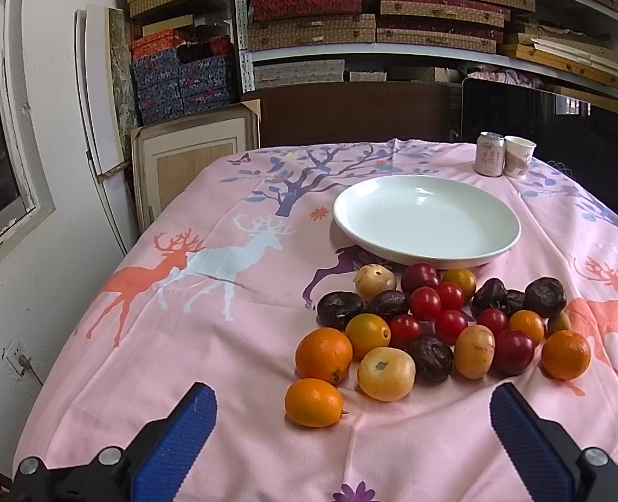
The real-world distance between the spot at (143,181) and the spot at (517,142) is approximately 59.8 in.
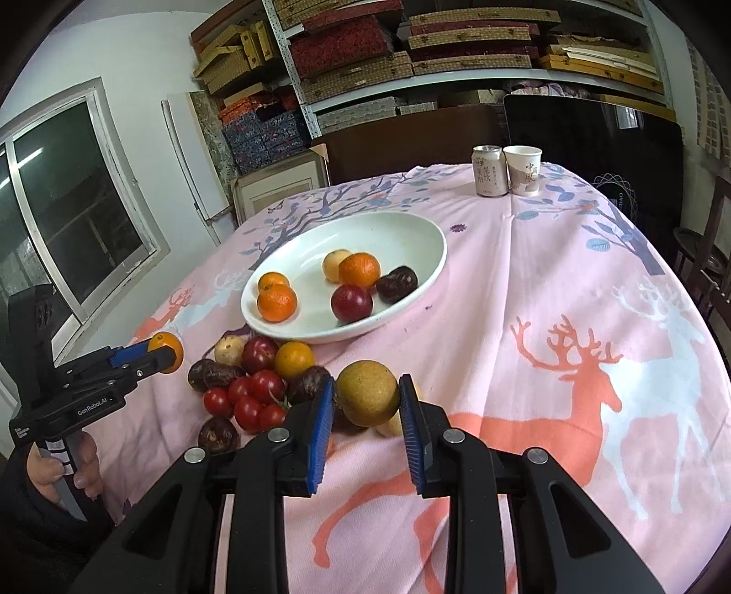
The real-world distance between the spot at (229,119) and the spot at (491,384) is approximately 74.5 in.
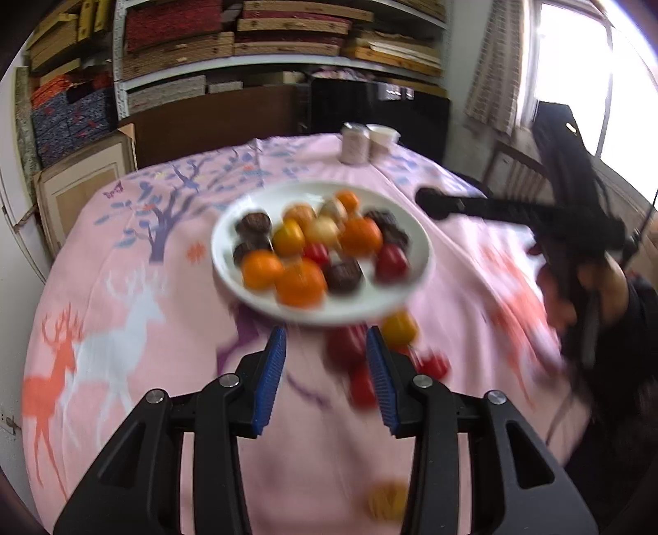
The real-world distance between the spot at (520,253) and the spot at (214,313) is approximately 18.4 in.
